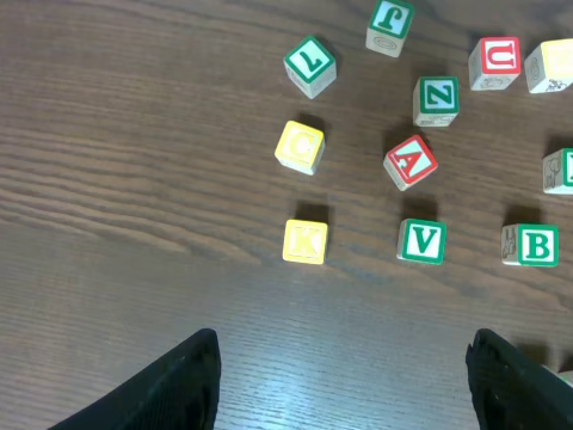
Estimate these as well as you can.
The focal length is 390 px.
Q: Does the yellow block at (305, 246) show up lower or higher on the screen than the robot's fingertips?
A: Higher.
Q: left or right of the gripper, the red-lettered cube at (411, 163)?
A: right
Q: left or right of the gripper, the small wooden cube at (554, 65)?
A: right
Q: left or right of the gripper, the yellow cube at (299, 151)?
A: left
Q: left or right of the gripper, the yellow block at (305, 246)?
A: left
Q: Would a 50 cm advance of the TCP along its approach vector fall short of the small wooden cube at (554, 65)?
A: No.
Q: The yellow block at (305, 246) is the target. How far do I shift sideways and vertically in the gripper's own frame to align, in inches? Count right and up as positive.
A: (-1, -3)
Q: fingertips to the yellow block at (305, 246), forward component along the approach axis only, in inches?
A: 7
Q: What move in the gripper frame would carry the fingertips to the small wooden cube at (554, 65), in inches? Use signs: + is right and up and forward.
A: (6, 2, 10)
